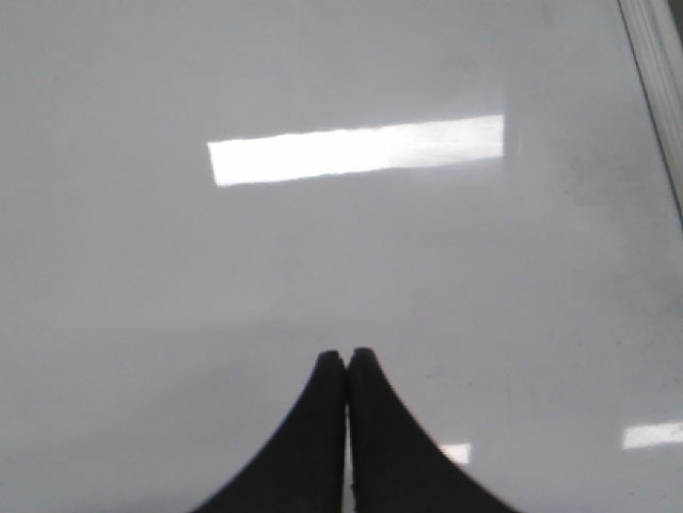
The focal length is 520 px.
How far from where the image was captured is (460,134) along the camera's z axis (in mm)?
217

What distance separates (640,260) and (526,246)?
4.3 cm

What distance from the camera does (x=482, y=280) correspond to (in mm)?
198

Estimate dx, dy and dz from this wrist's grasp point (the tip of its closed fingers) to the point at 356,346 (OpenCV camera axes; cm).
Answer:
(0.3, 0.5, 7.3)

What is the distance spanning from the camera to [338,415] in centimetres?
8.5

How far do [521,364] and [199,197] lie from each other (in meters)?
0.138

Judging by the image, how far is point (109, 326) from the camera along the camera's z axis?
19.4 centimetres

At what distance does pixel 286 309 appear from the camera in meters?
0.194

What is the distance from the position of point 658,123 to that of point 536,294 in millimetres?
90

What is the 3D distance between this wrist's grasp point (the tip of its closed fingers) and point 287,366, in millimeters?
76

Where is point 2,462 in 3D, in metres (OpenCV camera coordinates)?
(-0.118, 0.075, 0.181)

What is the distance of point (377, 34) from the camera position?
0.766 ft

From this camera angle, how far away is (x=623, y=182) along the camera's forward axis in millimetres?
210

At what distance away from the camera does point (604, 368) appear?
189 millimetres

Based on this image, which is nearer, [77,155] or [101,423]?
[101,423]

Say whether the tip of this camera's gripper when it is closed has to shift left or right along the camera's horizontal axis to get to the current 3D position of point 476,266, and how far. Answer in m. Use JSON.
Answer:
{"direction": "right", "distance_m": 0.049}

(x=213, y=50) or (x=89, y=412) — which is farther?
(x=213, y=50)

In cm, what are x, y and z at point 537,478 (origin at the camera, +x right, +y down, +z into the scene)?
(6.5, 7.9, 17.9)

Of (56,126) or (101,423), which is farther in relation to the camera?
(56,126)

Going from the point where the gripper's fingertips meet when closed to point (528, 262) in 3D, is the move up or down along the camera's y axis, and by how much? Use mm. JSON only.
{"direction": "up", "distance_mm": 25}

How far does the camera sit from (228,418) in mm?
185

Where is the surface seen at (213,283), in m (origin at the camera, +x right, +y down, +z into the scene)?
(-0.050, 0.014, 0.197)

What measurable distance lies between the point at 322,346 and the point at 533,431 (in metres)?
0.079

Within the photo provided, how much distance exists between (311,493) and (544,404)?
14.4 cm
